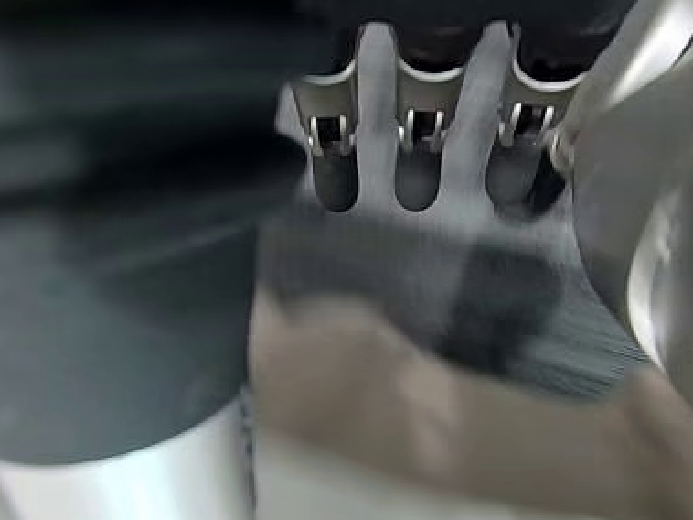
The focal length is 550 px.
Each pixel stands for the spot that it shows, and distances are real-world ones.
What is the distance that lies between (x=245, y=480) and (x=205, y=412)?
0.015m

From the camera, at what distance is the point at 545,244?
0.632 m

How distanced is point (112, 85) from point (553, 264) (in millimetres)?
634

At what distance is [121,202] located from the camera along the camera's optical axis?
0.055 m

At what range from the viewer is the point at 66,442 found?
6.6 cm

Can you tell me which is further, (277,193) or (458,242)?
(458,242)

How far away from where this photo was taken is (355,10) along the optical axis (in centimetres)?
7.6

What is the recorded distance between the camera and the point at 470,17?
0.270 ft

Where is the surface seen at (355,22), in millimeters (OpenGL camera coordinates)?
(1, 31, -78)

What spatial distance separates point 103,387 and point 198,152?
0.029m

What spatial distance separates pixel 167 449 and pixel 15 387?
18mm

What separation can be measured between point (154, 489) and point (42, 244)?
1.33 inches

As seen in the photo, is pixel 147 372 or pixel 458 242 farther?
pixel 458 242

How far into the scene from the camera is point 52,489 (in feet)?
0.223

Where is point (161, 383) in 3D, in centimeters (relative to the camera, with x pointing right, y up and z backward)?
(-2.2, -1.5, -6.5)

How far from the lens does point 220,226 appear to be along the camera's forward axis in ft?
0.202

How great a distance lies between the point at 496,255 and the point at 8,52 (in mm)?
627

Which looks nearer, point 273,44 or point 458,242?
point 273,44

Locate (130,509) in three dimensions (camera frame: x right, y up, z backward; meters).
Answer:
(-0.027, -0.032, -0.068)

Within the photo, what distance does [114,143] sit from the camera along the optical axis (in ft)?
0.179

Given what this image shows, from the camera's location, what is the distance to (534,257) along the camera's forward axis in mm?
634
